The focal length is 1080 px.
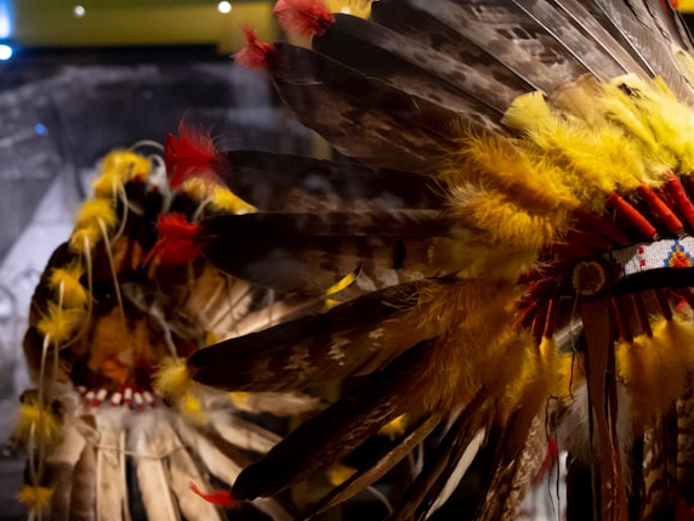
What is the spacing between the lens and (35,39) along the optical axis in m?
2.28

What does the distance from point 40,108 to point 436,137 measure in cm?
129

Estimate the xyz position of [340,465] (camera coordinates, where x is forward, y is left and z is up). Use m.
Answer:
(2.09, 0.01, -0.39)

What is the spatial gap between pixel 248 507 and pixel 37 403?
482 mm

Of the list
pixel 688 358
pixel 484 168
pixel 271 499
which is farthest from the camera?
pixel 271 499

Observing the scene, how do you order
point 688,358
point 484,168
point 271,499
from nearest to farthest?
1. point 484,168
2. point 688,358
3. point 271,499

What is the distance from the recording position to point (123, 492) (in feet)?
6.83

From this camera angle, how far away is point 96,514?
2075 mm

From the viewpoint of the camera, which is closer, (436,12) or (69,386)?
(436,12)

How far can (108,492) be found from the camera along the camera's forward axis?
2081 mm

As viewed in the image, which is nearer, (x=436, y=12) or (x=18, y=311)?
(x=436, y=12)

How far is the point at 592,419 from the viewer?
1.32 metres

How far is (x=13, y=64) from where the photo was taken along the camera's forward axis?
2283mm

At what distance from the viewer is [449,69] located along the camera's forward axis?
128 centimetres

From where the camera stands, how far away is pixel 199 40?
2286 mm

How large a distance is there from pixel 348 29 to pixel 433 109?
15 cm

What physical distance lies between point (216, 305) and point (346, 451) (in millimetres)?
790

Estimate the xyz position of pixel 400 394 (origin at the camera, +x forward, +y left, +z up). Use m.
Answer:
(1.33, -0.07, -0.16)

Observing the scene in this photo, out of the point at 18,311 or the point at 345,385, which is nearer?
the point at 345,385

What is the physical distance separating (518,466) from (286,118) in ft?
3.57

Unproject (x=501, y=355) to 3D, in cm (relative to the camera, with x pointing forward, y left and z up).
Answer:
(133, -19, -12)

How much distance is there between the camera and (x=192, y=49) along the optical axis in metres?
2.30

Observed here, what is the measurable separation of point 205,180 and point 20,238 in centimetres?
109
